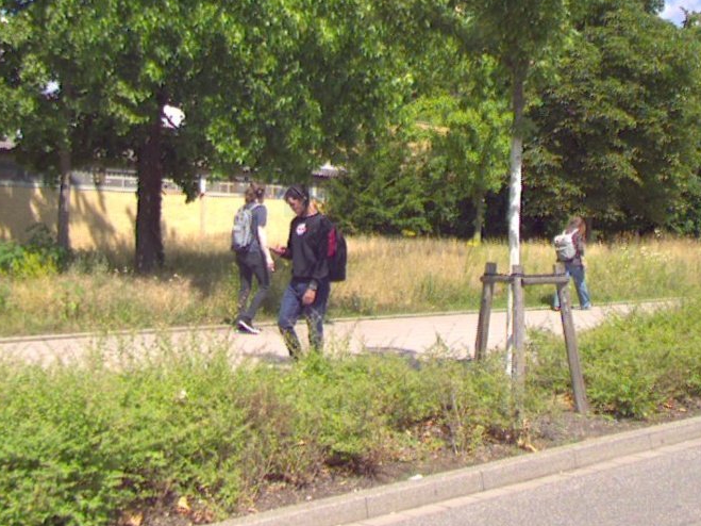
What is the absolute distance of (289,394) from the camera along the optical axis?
23.9ft

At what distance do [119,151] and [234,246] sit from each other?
998 cm

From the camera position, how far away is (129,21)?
493 inches

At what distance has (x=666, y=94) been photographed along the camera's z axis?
29568 mm

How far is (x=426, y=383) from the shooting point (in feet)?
24.5

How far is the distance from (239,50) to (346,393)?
8.47 metres

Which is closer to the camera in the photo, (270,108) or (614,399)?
(614,399)

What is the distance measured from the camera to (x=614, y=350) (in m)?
8.83

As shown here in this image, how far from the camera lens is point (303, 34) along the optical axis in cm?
1312

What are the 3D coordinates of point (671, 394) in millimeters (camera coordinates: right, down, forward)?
(2654, 1047, 9021)

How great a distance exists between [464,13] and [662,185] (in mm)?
27358

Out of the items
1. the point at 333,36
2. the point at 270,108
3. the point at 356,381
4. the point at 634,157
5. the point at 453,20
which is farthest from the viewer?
the point at 634,157

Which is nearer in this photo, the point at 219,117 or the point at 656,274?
the point at 219,117

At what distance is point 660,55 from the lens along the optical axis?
28.9 metres

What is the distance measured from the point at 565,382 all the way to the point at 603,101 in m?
21.6

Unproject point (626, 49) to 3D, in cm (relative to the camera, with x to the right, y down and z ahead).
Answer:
(730, -548, 2862)

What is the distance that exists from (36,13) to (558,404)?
892 cm

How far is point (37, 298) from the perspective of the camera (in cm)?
1283

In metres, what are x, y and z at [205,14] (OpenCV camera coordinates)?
(-1.79, -2.92, 12.74)

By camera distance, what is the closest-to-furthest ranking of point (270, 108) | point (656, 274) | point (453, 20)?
point (453, 20) < point (270, 108) < point (656, 274)

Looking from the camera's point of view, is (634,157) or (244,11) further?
(634,157)

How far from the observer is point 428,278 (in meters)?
17.8

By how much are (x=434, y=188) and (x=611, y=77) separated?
13.8 meters
